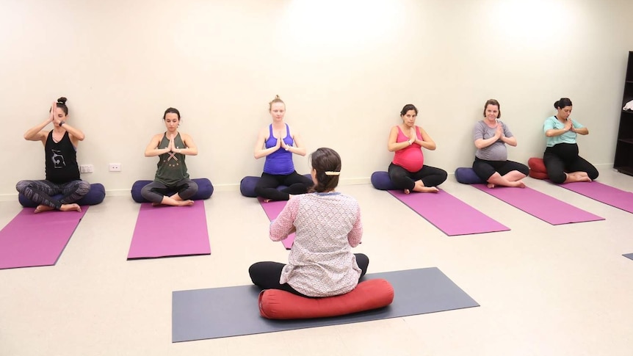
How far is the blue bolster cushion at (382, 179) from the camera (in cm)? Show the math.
Edge pixels: (370, 175), (395, 188)
Real size ≈ 30.8 cm
Size in pixels = √((395 − 370)² + (188 − 175)²) = 28 px
Focal length ≈ 530 px
Depth = focal length × real size ÷ size in pixels = 530 × 30.8 ÷ 28 = 583.0 cm
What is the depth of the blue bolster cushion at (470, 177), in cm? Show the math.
Edge pixels: (457, 181), (485, 181)
Real size ≈ 33.2 cm
Size in pixels = 485 − 457 = 28 px
Depth = focal length × real size ÷ size in pixels = 530 × 33.2 ÷ 28 = 628.4 cm
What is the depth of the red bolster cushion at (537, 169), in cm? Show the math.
Edge pixels: (538, 157), (538, 179)
Real size ≈ 26.6 cm
Size in pixels = 179 − 157 = 22 px
Depth = focal length × real size ÷ size in pixels = 530 × 26.6 ÷ 22 = 640.8 cm
